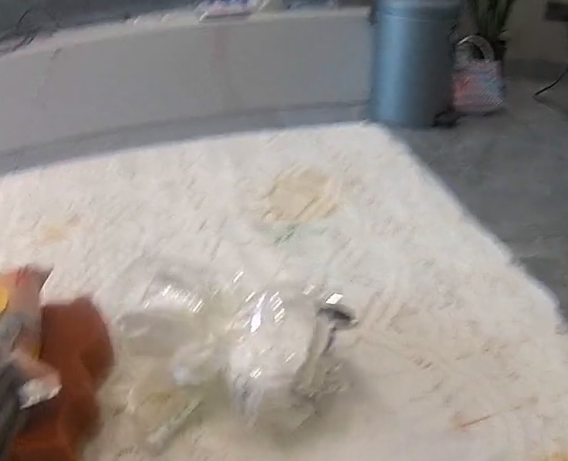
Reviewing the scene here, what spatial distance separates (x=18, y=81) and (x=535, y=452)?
64.83 inches

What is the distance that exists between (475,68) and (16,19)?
4.746ft

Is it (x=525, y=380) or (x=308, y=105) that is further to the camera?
(x=308, y=105)

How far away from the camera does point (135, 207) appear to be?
48.1 centimetres

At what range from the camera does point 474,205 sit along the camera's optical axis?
128.1cm

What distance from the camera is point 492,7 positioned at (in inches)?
69.40

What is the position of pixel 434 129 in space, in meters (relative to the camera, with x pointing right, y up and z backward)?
(0.430, 0.308, -1.646)

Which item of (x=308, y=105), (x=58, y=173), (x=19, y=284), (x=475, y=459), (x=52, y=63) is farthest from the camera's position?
(x=308, y=105)

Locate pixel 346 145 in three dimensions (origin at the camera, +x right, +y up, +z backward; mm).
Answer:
(62, 87, -578)

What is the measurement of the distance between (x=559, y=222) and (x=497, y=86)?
2.202ft

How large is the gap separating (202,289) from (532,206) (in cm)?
117.5

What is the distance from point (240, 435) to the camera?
28.3cm

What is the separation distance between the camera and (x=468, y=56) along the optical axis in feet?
5.577

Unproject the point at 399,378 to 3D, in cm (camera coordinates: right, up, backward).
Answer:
(6.5, -8.3, -31.5)

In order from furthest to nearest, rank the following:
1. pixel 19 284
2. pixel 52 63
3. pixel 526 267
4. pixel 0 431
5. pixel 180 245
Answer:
pixel 52 63
pixel 526 267
pixel 180 245
pixel 19 284
pixel 0 431

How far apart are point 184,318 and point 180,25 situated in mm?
1463

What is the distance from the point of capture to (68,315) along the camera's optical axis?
31.8cm

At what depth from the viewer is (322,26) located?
5.402ft

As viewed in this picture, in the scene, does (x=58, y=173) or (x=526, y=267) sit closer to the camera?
(x=58, y=173)

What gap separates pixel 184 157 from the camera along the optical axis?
560mm

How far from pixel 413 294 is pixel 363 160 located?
0.202 metres

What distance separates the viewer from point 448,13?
148.7 centimetres

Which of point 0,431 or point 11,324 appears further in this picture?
point 11,324
